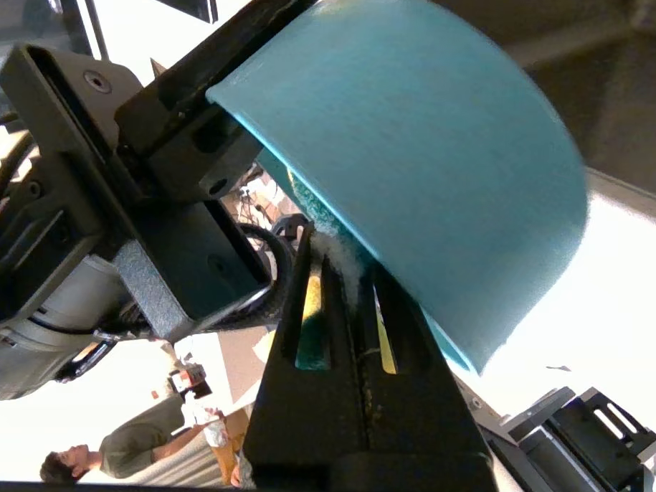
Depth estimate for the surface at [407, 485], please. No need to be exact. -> 6 centimetres
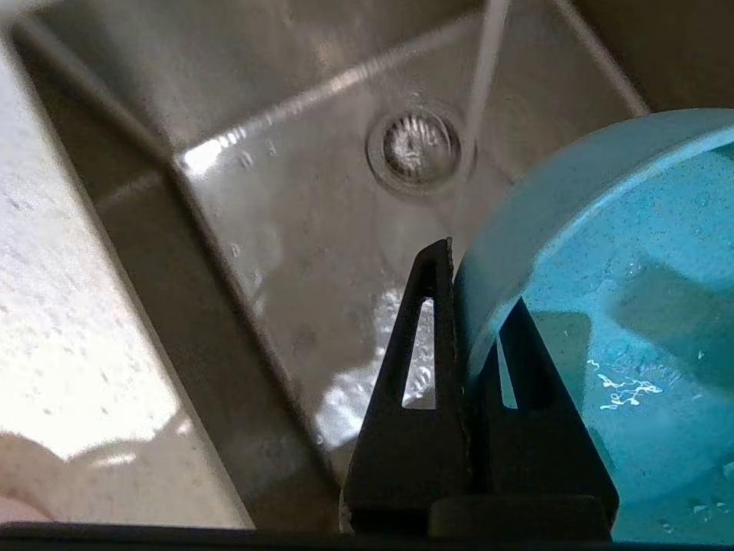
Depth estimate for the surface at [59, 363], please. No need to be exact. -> 25 centimetres
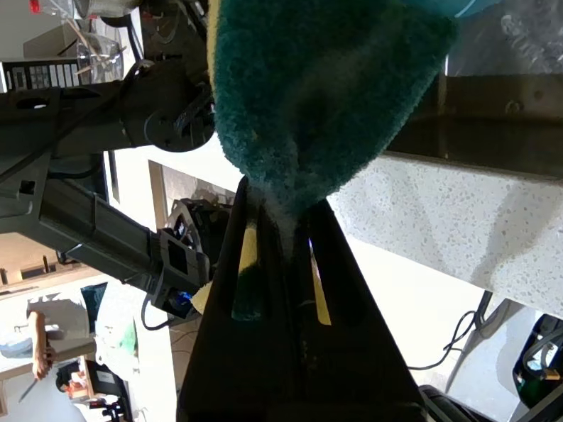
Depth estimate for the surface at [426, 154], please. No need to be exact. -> 45 centimetres
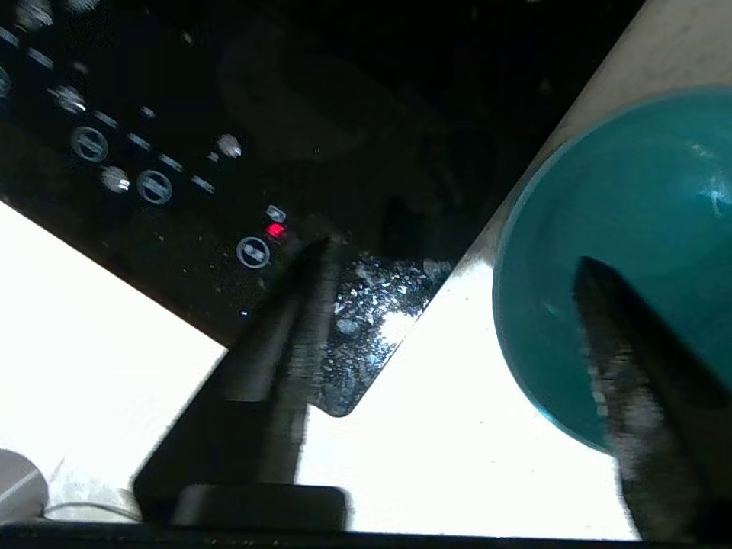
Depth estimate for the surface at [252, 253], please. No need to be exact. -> 20 centimetres
